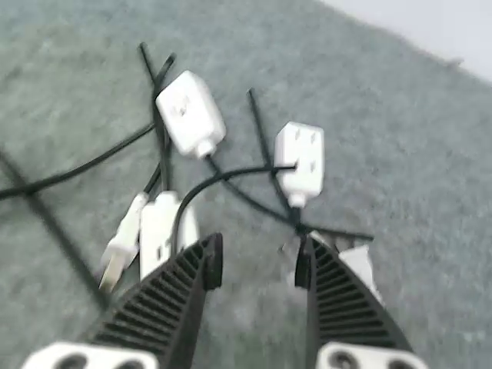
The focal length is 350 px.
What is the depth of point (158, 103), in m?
0.234
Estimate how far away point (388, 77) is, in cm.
35.5
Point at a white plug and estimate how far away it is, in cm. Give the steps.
Location: (300, 142)
Edges: (299, 123), (299, 207)
Size in the image = 207 - 123 = 84 px
Actual size ~ 6.0 cm
Depth = focal length * actual size / size in the image = 350 * 6.0 / 84 = 25.0 cm
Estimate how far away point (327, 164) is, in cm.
26.8
